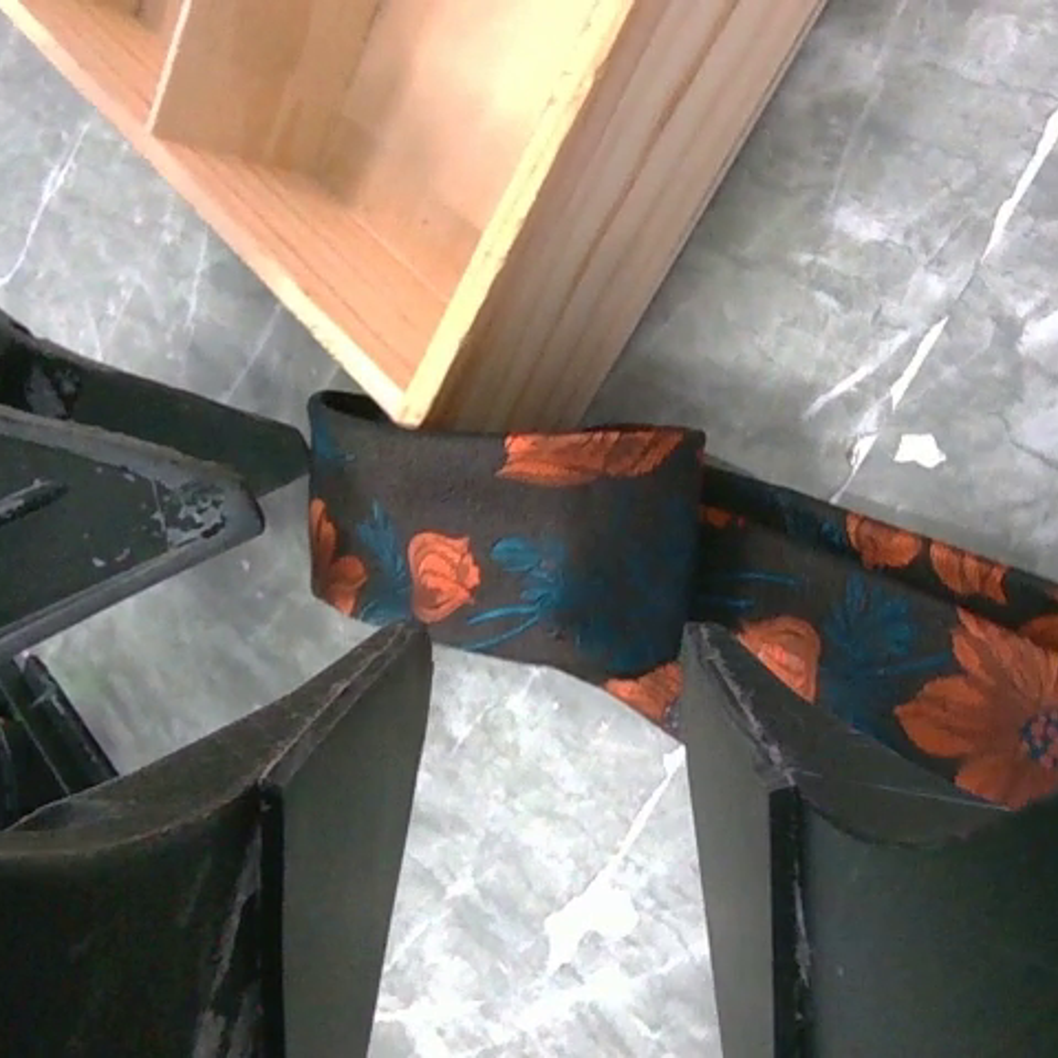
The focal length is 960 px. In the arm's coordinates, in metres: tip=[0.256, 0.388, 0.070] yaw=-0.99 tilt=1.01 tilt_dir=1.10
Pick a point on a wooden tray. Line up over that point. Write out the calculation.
Wooden tray: at (446, 159)
Going straight down, the gripper lands at: (636, 627)
Error right in the image: about -0.075 m
Error up in the image: about 0.103 m
Image right, in the arm's axes = (cos(yaw), sin(yaw)) = (cos(-0.99), sin(-0.99)) = (0.549, -0.836)
Image up, in the arm's axes = (-sin(yaw), cos(yaw)) = (0.836, 0.549)
Move = error right * image right + error up * image up = -0.075 * (0.549, -0.836) + 0.103 * (0.836, 0.549) = (0.045, 0.119) m
Target = tip + move = (0.256, 0.388) + (0.045, 0.119) = (0.301, 0.507) m
Distance to move = sqrt(0.045^2 + 0.119^2) = 0.127 m
Already lined up (within 0.02 m)? 0.127 >= 0.02, so no
